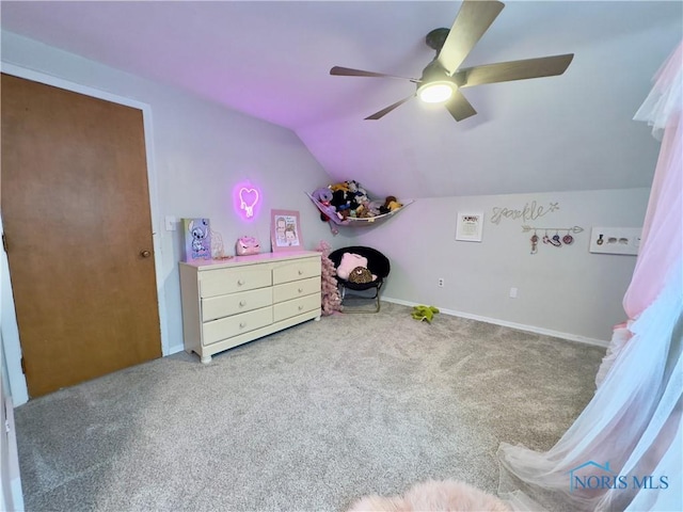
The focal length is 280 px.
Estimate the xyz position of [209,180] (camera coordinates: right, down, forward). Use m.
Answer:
(-1.28, -0.73, 2.74)

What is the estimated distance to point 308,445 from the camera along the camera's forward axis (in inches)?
60.5

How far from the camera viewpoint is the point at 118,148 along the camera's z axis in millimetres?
2186

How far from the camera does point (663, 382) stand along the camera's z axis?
1.04 metres

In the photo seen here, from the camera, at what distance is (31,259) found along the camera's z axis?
187 centimetres

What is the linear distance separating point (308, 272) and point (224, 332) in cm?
111

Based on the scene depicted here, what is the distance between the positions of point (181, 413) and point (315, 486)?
3.31 feet

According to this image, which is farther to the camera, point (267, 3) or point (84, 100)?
point (84, 100)

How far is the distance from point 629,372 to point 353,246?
11.2ft

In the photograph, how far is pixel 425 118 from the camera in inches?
104

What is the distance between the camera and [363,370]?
2.29 m

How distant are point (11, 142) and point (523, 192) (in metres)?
4.23

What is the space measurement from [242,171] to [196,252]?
39.1 inches

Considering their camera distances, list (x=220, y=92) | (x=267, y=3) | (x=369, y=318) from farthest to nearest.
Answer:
(x=369, y=318)
(x=220, y=92)
(x=267, y=3)

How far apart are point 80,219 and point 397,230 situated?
3336 millimetres

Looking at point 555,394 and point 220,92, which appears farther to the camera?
point 220,92

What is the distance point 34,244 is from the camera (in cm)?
188

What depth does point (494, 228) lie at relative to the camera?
328cm

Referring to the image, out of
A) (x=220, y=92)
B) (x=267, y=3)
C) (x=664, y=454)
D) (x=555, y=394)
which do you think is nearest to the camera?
(x=664, y=454)

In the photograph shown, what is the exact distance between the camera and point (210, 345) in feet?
7.90

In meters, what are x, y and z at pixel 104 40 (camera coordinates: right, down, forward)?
(-1.51, -1.37, 1.79)

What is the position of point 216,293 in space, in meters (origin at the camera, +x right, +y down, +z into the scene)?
(-1.07, 0.32, 2.41)

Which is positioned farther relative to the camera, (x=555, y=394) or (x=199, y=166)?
(x=199, y=166)
